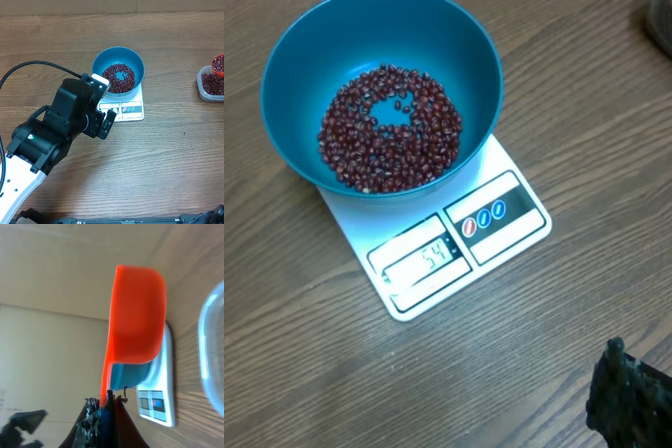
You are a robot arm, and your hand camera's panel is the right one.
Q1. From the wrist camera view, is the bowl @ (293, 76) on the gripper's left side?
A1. Yes.

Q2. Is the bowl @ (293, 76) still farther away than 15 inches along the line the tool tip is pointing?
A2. No.

